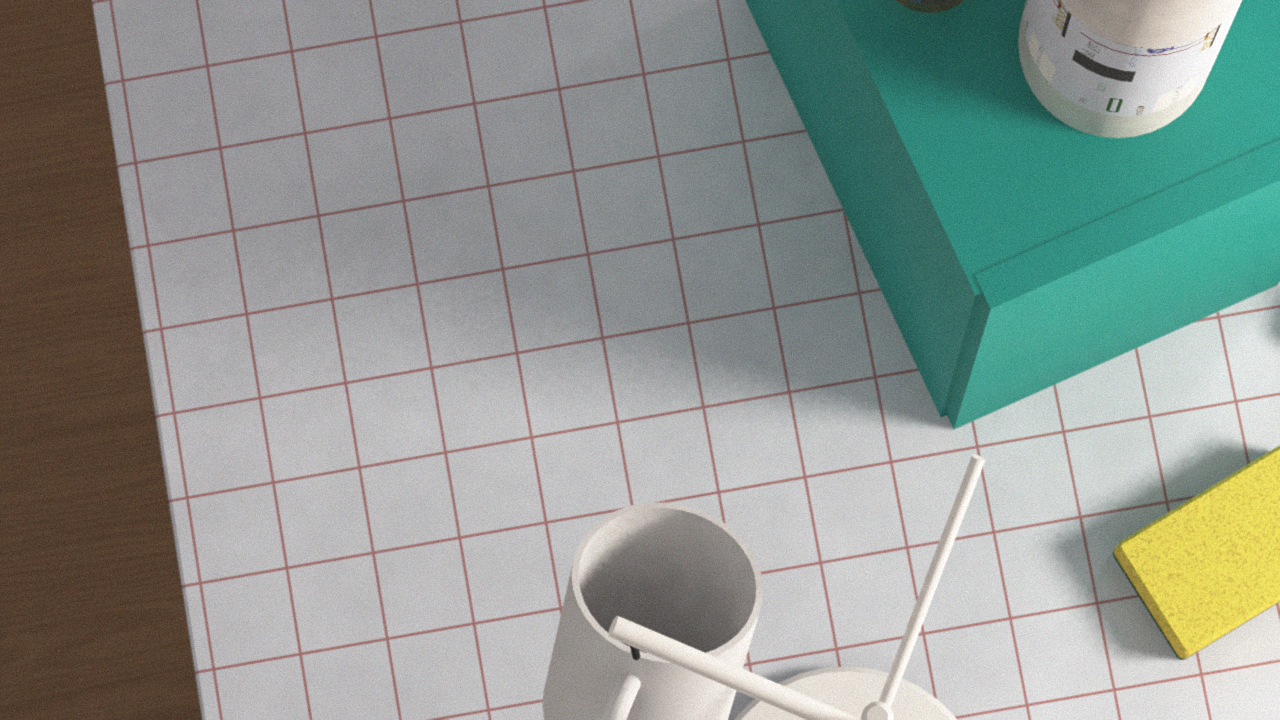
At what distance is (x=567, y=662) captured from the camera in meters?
1.793

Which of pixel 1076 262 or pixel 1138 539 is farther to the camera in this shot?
pixel 1138 539

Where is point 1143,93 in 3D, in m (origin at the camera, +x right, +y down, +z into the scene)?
(0.217, -0.115, 1.752)

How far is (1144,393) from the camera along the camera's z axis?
213.4cm

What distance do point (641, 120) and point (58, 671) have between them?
3.439 feet

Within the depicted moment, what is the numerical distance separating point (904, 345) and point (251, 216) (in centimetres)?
35.4

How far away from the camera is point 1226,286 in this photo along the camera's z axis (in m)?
2.066

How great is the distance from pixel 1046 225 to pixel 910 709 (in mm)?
363

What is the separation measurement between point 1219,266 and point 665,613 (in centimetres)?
34.3

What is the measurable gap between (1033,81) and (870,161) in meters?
0.163

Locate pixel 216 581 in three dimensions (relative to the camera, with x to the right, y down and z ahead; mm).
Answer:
(-222, 116, 2127)

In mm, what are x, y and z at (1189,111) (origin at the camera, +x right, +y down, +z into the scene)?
(248, -112, 1831)

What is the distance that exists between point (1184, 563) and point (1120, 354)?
12.0cm

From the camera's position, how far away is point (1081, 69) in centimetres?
173.9

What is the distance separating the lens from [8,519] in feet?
10.076

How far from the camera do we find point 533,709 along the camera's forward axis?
2.111 metres

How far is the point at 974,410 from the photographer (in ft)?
6.883

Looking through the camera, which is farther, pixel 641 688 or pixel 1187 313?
pixel 1187 313

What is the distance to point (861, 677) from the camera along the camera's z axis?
2096 millimetres

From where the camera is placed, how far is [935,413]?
7.003 ft

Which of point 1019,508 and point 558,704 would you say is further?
point 1019,508
